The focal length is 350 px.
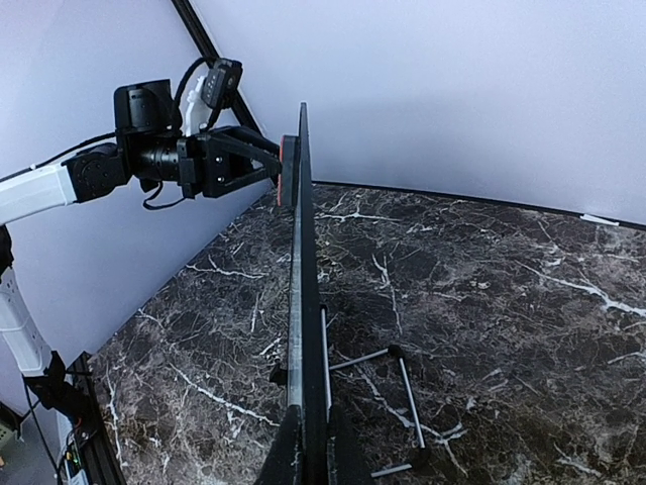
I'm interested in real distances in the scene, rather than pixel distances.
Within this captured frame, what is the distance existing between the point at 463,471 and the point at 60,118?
92.4 centimetres

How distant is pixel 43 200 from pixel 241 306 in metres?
0.372

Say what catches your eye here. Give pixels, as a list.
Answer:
- wire stand (404, 380)

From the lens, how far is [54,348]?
656 mm

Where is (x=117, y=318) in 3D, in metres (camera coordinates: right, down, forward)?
(-0.493, 0.188, 0.761)

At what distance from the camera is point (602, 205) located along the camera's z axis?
15.71 inches

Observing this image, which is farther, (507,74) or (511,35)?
(507,74)

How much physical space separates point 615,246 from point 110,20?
1.071 metres

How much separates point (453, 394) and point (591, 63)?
0.433m

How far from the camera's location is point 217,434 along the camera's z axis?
40.3cm

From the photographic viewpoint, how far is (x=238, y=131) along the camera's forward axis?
35.9 cm

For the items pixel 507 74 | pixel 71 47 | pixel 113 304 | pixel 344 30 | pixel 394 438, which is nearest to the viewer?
pixel 394 438

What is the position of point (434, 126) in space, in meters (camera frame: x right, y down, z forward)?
(0.205, -0.199, 0.544)

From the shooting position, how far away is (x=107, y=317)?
0.743 meters

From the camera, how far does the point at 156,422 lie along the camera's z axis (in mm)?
455

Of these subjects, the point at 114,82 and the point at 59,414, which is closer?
the point at 59,414

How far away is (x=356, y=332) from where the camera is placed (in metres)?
0.448

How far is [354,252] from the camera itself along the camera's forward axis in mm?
582
